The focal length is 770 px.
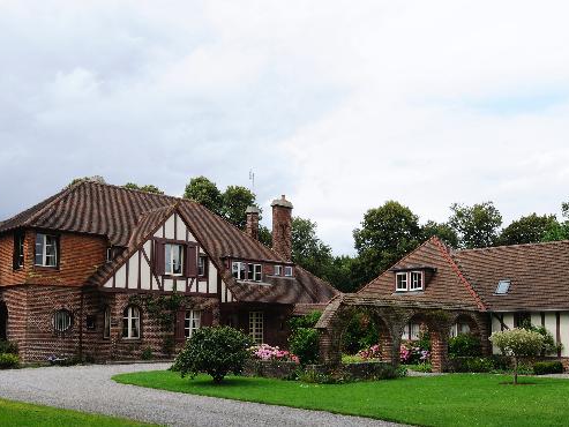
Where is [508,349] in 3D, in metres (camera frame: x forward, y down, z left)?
(26.37, 4.62, -7.62)

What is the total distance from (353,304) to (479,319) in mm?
8348

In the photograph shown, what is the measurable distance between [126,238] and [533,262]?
1803 cm

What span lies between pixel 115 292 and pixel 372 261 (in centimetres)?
2754

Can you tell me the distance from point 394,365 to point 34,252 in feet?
50.3

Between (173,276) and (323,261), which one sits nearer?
(173,276)

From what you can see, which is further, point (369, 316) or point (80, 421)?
point (369, 316)

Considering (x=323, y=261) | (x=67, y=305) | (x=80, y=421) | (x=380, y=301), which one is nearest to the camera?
(x=80, y=421)

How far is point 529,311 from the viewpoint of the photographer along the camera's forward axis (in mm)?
30784

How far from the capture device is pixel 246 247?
39764 mm

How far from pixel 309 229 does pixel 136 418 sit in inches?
2418

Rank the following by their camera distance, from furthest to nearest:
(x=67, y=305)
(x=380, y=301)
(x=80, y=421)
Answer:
(x=67, y=305)
(x=380, y=301)
(x=80, y=421)

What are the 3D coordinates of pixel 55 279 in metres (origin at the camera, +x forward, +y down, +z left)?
(31.78, 2.74, 9.44)

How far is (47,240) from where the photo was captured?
31999mm

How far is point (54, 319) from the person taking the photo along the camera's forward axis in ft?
104

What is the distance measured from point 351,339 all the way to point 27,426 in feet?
75.6

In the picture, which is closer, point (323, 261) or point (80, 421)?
point (80, 421)

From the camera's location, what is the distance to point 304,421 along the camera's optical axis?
14.3 m

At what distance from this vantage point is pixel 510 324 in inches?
1244

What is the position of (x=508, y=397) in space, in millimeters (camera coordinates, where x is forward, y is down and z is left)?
(18867, 4484, -5453)

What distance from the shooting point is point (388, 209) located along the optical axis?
2255 inches

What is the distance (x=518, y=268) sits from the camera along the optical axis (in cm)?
3382

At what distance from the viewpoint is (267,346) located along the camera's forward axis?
90.1 ft
